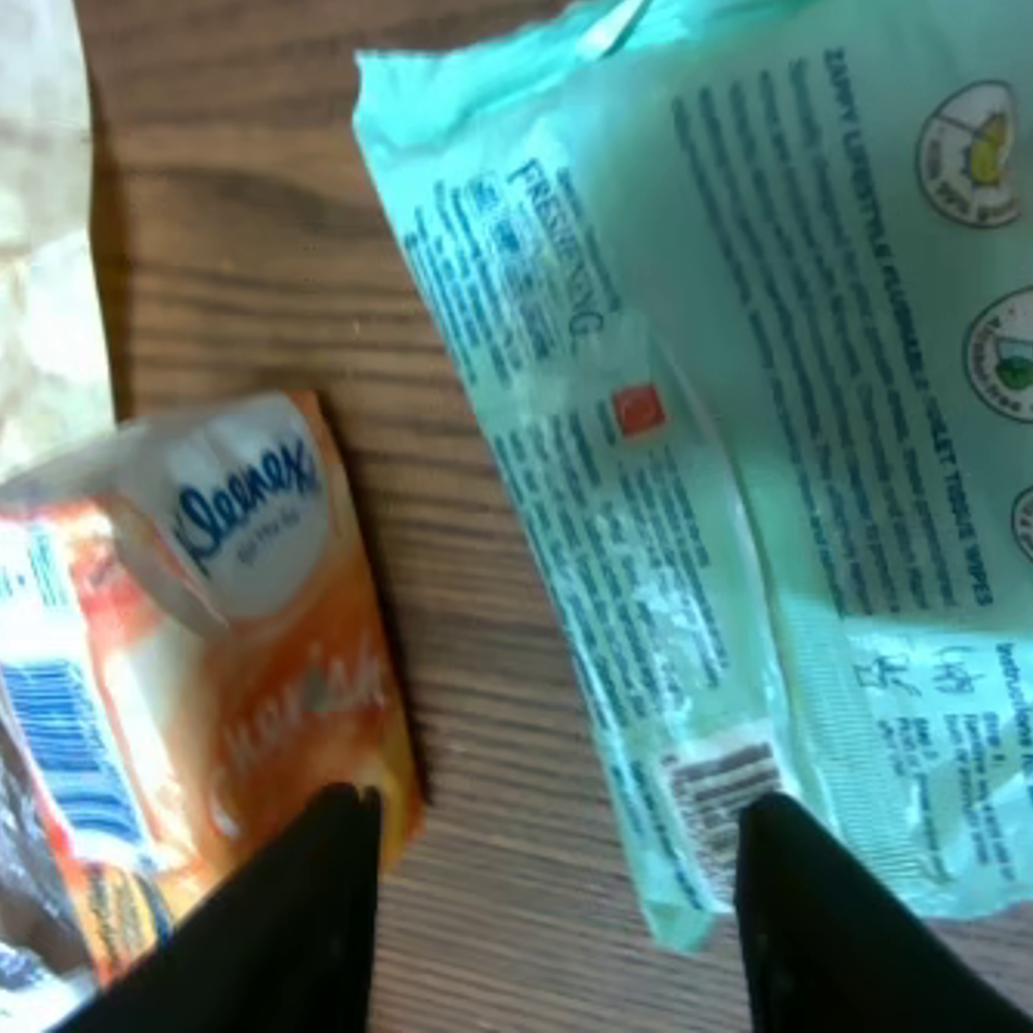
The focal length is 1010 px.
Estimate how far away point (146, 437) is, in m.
0.124
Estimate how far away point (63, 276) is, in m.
0.148
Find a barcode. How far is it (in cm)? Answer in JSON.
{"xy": [57, 709], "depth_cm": 11.6}
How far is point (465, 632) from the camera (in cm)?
15.8
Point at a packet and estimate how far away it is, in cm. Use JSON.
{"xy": [165, 567], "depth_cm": 11.5}
